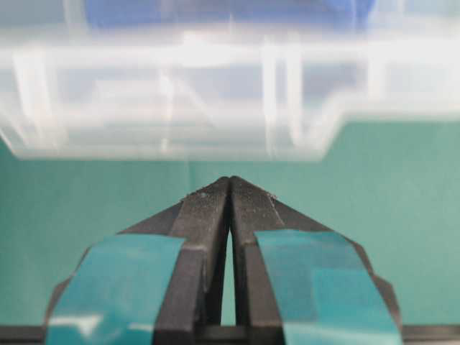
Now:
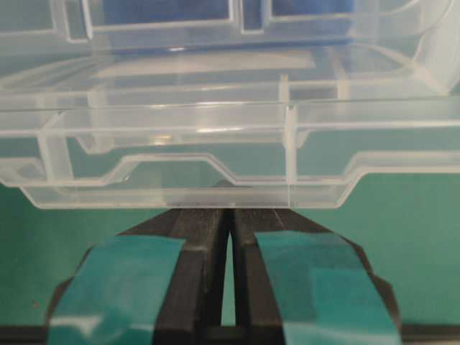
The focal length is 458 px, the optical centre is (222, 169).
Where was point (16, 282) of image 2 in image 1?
out of view
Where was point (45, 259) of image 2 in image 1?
[9, 265]
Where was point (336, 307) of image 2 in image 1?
on the gripper
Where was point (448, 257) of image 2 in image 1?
out of view
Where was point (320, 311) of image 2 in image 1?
on the gripper
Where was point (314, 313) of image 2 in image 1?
on the gripper
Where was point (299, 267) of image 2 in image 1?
on the gripper
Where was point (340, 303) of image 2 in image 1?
on the gripper
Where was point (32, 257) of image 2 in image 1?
out of view
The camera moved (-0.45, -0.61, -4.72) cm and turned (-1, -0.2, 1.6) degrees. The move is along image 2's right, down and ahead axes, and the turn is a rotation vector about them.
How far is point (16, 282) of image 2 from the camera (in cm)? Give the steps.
Match in image 1: out of view, so can't triangulate
Depth ≈ 39.5 cm
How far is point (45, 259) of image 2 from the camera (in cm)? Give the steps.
Match in image 1: (9, 265)
Lens distortion: small
With the camera's turn undone = (9, 265) rotated by (1, 0.2, -1.6) degrees = (14, 262)
Disparity in x = 14 - 45 = -31 px
Pixels from centre = 14 - 222 = -208 px
Depth = (focal length · move right - pixels from centre · move ahead) / disparity = (458 · (-0.45) - (-208) · (-4.72)) / (-31) = (-206.1 - 981.76) / (-31) = -1187.86 / (-31) = 38.3 cm
